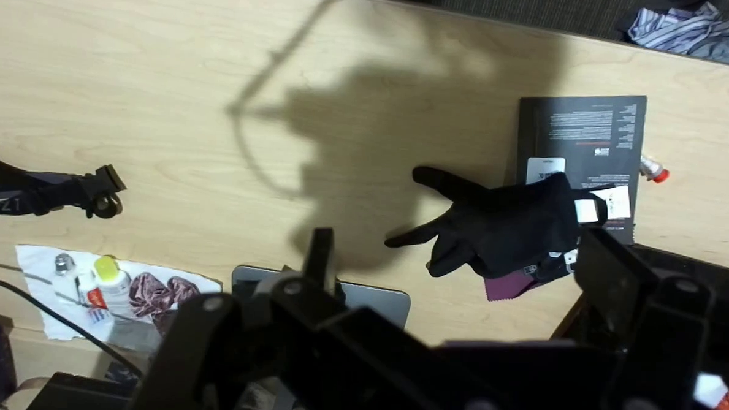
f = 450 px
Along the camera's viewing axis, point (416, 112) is 48.5 cm out.
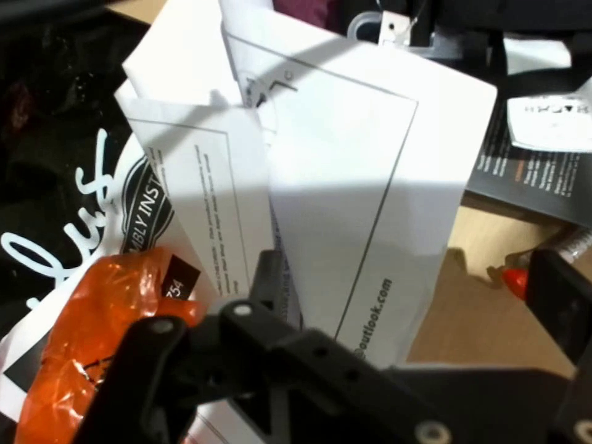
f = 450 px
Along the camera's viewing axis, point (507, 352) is 22.1 cm out.
